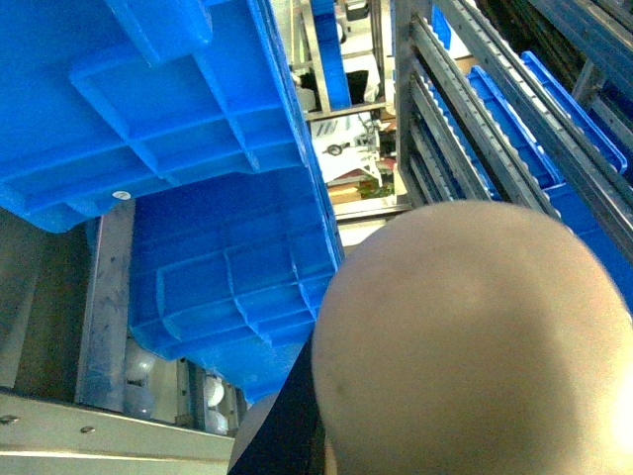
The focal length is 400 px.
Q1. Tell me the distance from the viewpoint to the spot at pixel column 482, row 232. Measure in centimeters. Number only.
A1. 6.8

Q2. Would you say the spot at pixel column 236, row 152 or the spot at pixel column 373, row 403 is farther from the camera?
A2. spot at pixel column 236, row 152

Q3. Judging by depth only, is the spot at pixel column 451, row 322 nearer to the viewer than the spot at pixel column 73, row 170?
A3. yes

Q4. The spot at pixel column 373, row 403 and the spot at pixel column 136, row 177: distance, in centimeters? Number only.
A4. 18.5

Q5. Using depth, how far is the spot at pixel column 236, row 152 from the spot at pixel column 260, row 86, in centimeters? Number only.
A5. 3.9

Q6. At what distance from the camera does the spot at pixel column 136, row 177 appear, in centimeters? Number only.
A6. 20.4

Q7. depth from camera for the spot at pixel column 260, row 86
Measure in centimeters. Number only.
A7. 17.4

